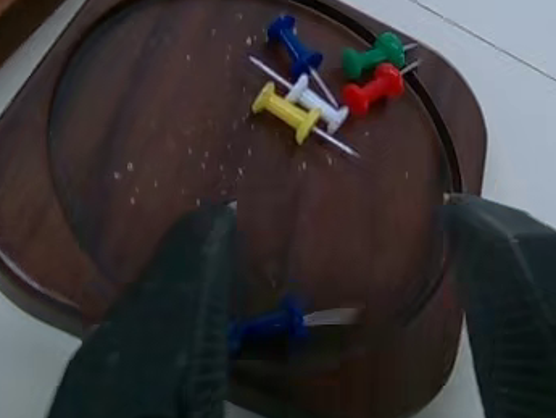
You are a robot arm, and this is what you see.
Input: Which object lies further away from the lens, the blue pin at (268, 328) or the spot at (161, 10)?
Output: Comparing the spot at (161, 10) and the blue pin at (268, 328), the more distant object is the spot at (161, 10).
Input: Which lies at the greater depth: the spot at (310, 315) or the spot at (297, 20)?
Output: Ranking the spot at (310, 315) and the spot at (297, 20) by depth, the farther comes out as the spot at (297, 20).
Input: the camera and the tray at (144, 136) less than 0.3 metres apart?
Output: Yes
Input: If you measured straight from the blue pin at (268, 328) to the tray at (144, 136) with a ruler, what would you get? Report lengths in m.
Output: Between the blue pin at (268, 328) and the tray at (144, 136), the distance is 0.044 metres.
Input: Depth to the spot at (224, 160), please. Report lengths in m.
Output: The range from the camera to the spot at (224, 160) is 0.130 metres.
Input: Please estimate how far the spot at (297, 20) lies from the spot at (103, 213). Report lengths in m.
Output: A straight line from the spot at (297, 20) to the spot at (103, 213) would be 0.075 metres long.
